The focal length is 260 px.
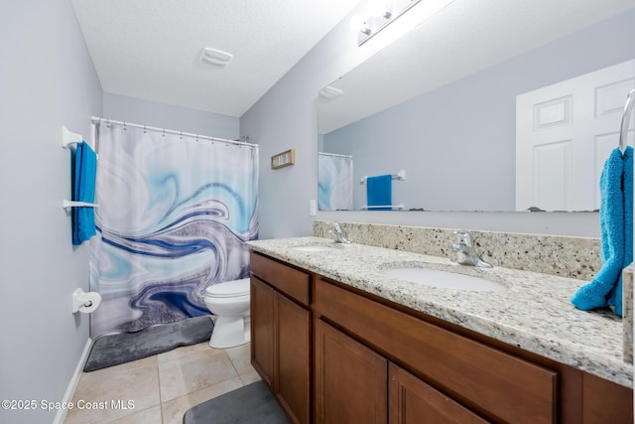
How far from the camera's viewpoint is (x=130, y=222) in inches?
84.0

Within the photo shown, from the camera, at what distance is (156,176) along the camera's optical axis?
7.31ft

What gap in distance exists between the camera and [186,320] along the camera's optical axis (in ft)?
7.73

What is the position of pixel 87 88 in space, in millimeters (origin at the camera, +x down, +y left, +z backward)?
(-887, 1656, -1868)

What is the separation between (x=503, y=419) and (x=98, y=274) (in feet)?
8.41

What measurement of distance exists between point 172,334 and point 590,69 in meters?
2.78

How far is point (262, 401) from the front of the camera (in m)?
1.40

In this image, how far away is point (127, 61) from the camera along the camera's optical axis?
79.0 inches

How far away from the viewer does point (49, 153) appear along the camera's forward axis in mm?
1137

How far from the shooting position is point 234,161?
2584 mm

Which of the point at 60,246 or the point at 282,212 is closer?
the point at 60,246

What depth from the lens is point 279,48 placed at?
190cm

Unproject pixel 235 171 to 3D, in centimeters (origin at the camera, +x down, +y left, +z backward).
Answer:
(-41, 82, -259)

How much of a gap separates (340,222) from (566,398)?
130cm

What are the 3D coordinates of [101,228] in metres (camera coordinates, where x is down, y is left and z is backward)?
(0.13, 1.69, -2.03)

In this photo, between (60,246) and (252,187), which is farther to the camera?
(252,187)

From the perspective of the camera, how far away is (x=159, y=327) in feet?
7.29

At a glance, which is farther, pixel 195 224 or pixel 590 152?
pixel 195 224

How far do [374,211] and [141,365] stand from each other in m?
1.81

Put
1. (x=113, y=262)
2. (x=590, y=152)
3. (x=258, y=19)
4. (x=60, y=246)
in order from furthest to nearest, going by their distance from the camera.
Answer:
(x=113, y=262)
(x=258, y=19)
(x=60, y=246)
(x=590, y=152)

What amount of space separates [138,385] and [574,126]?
235 cm

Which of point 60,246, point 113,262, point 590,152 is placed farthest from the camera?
point 113,262

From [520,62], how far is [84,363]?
281cm
